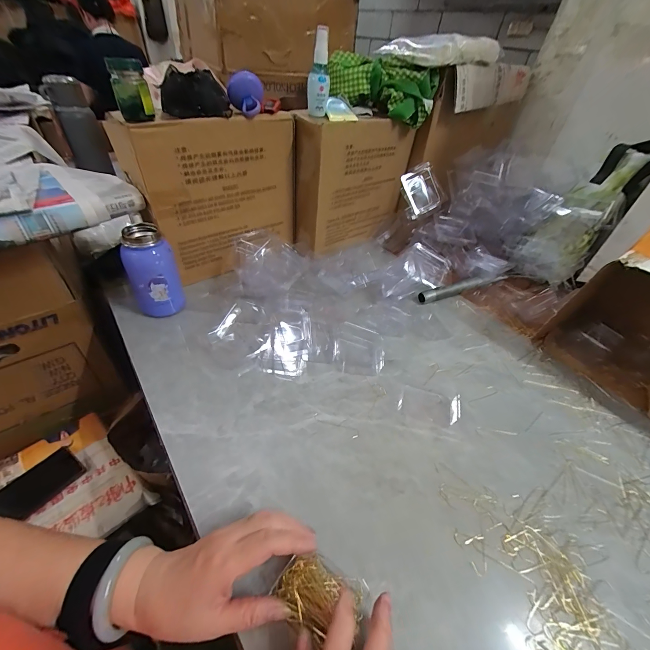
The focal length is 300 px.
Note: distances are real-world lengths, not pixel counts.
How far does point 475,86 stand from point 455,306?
18.30 inches

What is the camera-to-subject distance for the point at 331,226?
70.1 centimetres

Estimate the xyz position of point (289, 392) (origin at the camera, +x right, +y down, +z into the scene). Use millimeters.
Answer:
(-51, 96, 437)

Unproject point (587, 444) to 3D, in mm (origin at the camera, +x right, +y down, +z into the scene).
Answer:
(361, 165, 419)

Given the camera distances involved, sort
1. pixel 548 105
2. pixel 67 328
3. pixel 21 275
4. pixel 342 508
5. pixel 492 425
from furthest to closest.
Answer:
pixel 548 105, pixel 67 328, pixel 21 275, pixel 492 425, pixel 342 508

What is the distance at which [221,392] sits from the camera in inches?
16.92

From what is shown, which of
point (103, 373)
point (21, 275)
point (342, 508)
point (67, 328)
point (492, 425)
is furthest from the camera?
point (103, 373)

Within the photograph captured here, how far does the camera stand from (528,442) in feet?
1.347

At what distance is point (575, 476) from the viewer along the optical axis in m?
0.384

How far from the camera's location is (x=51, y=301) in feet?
1.737

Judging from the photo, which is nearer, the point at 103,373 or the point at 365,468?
the point at 365,468

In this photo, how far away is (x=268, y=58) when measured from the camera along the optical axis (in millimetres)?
660

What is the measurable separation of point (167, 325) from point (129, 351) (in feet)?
0.241

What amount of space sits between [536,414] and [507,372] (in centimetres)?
7.8

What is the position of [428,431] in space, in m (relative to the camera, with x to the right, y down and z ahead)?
(0.140, 0.143, 0.409)

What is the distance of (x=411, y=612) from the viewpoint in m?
0.275

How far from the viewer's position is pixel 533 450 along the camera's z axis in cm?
40.4

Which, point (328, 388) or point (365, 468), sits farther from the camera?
point (328, 388)

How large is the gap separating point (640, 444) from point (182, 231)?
78.5 centimetres

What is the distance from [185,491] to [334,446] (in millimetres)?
174

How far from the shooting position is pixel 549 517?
34.5cm

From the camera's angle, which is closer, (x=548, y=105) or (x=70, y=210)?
(x=70, y=210)

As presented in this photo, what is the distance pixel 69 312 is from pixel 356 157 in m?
0.626
